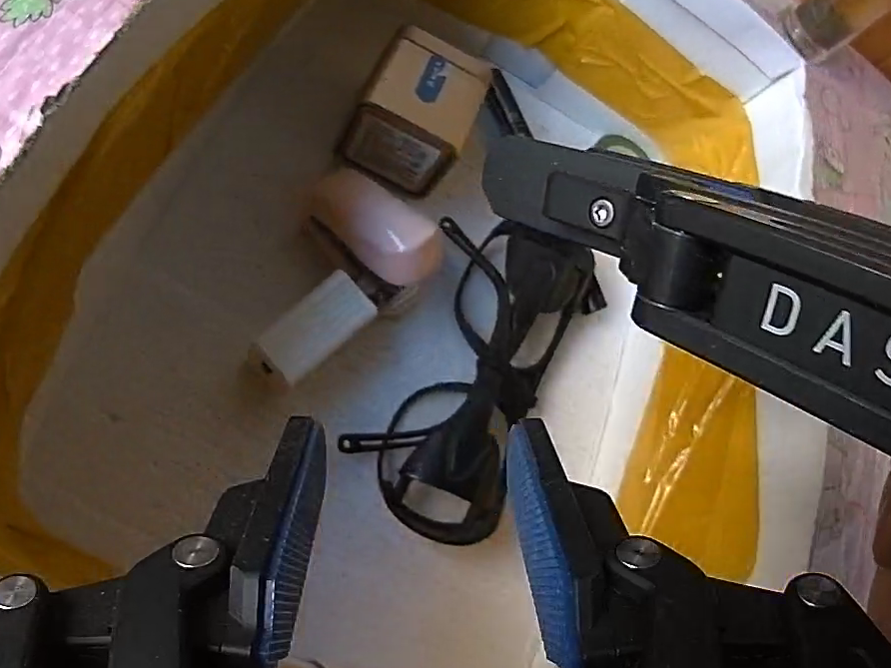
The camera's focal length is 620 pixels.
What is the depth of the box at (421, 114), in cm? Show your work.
Actual size ~ 4.4 cm
Endpoints: (367, 86), (465, 138)
Apparent size = sqrt((465 - 367)**2 + (138 - 86)**2) = 111 px
Distance from the camera = focal length * actual size / apparent size = 620 * 4.4 / 111 = 24.6 cm
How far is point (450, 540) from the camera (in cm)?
20.4
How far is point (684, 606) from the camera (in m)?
0.07
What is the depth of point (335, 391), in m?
0.23
